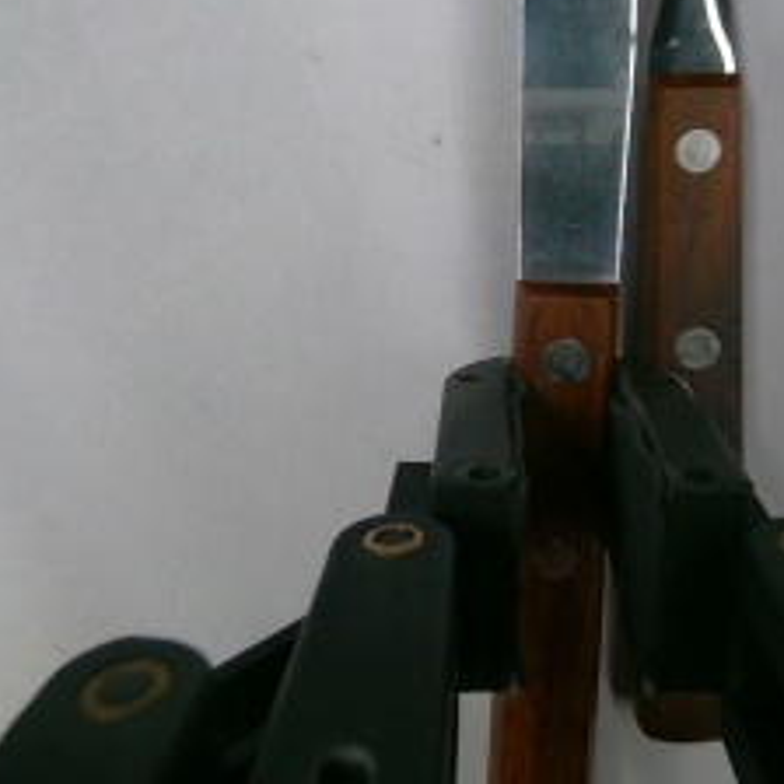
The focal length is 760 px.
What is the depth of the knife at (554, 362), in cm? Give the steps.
Physical span: about 1.2 cm
Opposite edges: (512, 361), (610, 365)
Span in the image = sqrt((610 - 512)^2 + (365 - 361)^2) = 98 px
Depth = focal length * physical span / span in the image = 760 * 1.2 / 98 = 9.3 cm
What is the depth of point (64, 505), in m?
0.122
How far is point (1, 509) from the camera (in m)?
0.122
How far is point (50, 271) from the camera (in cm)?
11.6
